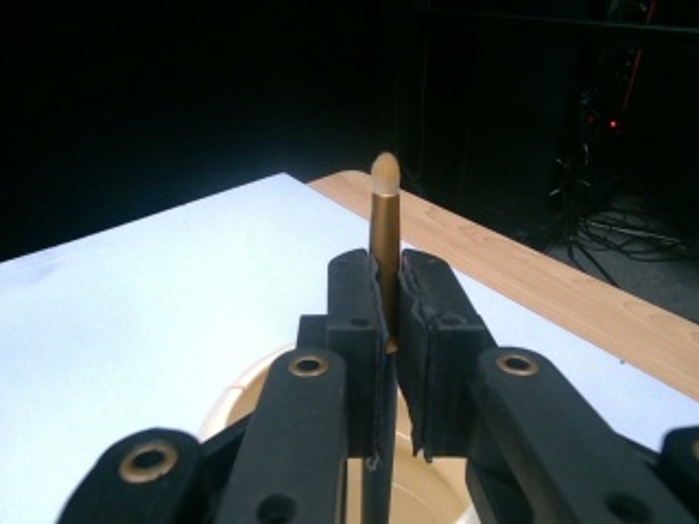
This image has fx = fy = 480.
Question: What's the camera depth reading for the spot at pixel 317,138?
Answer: 120.9 centimetres

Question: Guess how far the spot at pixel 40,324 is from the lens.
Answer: 34.3 centimetres

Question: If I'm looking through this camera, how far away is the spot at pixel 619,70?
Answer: 170.9 centimetres

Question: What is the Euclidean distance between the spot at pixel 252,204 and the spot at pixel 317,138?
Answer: 76.1 centimetres

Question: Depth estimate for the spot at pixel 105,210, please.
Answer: 90.5 centimetres

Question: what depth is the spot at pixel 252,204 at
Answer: 49.2 centimetres

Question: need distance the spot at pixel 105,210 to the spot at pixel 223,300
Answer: 67.4 centimetres

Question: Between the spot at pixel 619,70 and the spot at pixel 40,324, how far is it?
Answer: 196.0 centimetres

